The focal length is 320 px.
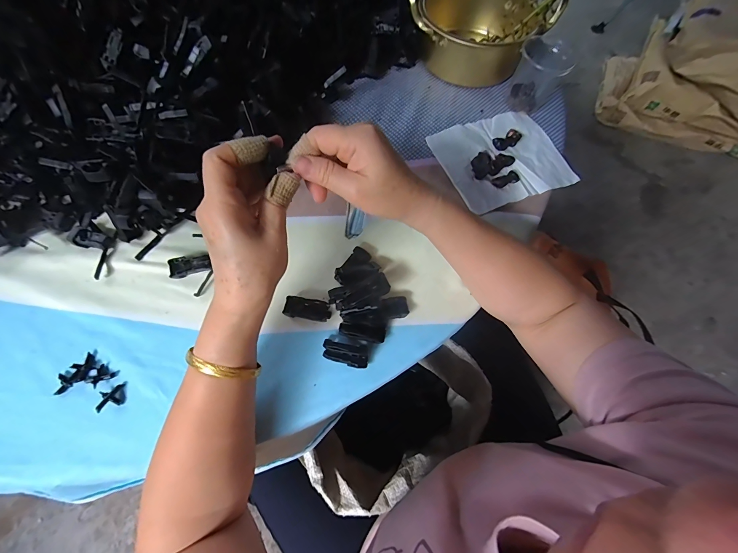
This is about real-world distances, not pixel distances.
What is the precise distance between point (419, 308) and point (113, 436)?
0.317 meters

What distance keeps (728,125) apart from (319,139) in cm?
233.5

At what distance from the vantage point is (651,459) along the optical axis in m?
0.209

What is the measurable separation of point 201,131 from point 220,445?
0.969ft

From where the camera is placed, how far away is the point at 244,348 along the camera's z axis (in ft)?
0.800

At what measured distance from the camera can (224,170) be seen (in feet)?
0.702

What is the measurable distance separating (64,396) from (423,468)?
0.420 meters

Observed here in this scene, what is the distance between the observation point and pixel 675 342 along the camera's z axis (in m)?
1.232

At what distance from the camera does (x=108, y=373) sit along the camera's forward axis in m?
0.313

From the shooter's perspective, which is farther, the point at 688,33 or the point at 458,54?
the point at 688,33

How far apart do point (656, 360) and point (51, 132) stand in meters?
0.627

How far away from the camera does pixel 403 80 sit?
1.623ft

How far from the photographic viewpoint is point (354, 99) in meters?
0.475

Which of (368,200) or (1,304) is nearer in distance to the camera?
(368,200)

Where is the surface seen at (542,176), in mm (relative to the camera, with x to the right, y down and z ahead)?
(226, -130, 422)

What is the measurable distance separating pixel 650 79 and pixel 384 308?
215.7 centimetres

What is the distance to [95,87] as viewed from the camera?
390 millimetres

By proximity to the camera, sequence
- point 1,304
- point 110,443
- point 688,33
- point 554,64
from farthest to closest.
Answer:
1. point 688,33
2. point 554,64
3. point 1,304
4. point 110,443

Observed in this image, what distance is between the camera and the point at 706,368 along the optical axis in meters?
1.198

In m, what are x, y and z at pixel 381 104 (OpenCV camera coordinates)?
(0.019, -0.255, 0.476)

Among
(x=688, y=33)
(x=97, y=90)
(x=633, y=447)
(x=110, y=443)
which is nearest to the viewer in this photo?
(x=633, y=447)

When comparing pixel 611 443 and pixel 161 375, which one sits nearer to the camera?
pixel 611 443

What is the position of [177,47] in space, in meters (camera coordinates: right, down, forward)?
(-0.206, -0.246, 0.348)
